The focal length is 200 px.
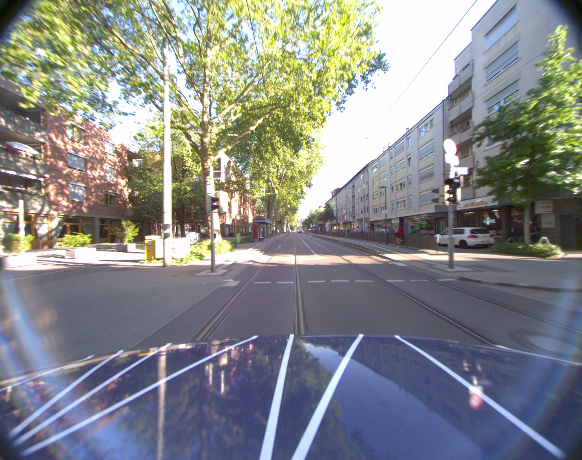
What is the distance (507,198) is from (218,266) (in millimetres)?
17254

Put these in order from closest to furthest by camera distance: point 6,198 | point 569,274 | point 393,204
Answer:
point 569,274 → point 6,198 → point 393,204

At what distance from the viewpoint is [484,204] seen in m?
15.3

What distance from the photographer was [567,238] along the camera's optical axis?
39.7 feet

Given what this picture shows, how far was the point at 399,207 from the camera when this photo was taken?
31804 millimetres

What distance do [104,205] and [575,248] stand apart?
40.0 metres

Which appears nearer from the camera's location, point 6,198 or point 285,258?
point 285,258

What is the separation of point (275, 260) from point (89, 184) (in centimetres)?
2421

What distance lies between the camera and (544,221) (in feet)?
43.0

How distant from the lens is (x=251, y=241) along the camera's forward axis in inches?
933

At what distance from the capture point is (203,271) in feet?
27.6

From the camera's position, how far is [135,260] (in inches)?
477

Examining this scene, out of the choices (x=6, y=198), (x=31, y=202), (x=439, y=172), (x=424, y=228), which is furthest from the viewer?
(x=424, y=228)

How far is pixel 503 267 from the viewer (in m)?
7.91

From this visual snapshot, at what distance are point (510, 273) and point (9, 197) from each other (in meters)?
30.6

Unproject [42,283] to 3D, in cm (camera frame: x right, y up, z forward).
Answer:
(-878, -180, 720)

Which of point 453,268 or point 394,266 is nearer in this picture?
point 453,268

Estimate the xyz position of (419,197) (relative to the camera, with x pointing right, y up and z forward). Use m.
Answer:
(16.36, 4.46, 26.22)

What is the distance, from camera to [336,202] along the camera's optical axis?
78.8 m

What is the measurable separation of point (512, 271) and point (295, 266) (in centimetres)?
792

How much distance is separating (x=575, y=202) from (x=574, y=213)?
64 centimetres

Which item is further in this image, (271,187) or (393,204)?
(271,187)

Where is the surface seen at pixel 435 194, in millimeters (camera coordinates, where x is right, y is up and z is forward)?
(5336, 1399, 7635)
